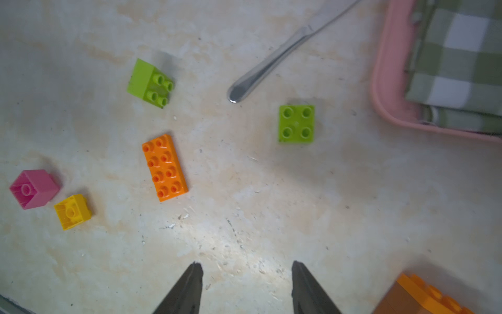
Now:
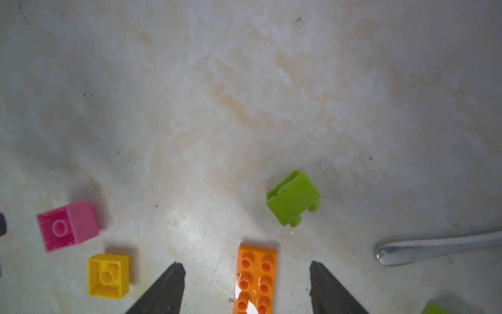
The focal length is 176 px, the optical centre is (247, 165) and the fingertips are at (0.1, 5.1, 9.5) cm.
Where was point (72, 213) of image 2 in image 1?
[30, 176]
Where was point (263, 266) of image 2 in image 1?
[157, 144]
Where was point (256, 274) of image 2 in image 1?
[158, 154]
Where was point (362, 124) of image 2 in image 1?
[184, 20]
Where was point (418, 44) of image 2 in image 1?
out of view
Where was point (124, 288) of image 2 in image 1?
[84, 215]
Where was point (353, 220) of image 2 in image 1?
[207, 85]
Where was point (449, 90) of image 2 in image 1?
out of view
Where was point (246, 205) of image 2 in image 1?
[140, 116]
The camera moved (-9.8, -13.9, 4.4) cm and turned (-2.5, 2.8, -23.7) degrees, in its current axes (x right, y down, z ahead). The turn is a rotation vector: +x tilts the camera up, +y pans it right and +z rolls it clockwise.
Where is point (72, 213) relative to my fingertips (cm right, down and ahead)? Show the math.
Same point in image 1: (30, 176)
Lens distortion: small
With the camera's turn undone = (30, 176) rotated by (2.5, -2.8, 23.7) degrees = (22, 72)
Shift in y = 72 - 213 = -141 px
Pixels from centre = 72 - 165 = -93 px
Depth = (focal length · move down - pixels from centre · move ahead) / shift = (176 · (-13.9) - (-93) · 4.4) / (-141) = (-2446.4 - (-409.2)) / (-141) = -2037.2 / (-141) = 14.4 cm
Right of the camera ≈ -14.4 cm
Down from the camera ≈ 3.6 cm
Offset = (right, down, depth) - fingertips = (-14.4, 3.6, 14.4) - (0.1, 5.1, 9.5) = (-14.5, -1.5, 4.9) cm
Between the fingers? no
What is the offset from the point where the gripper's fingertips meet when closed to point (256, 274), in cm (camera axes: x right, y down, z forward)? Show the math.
Same point in image 1: (158, 154)
Lens distortion: small
With the camera's turn undone = (158, 154) rotated by (2.5, -2.8, 23.7) degrees = (160, 108)
Shift in y = 108 - 274 = -166 px
Pixels from centre = 108 - 165 = -57 px
Depth = (focal length · move down - pixels from centre · move ahead) / shift = (176 · (-13.9) - (-57) · 4.4) / (-166) = (-2446.4 - (-250.8)) / (-166) = -2195.6 / (-166) = 13.2 cm
Right of the camera ≈ 0.7 cm
Down from the camera ≈ 7.5 cm
Offset = (right, down, depth) - fingertips = (0.7, 7.5, 13.2) - (0.1, 5.1, 9.5) = (0.6, 2.4, 3.7) cm
Between the fingers? no
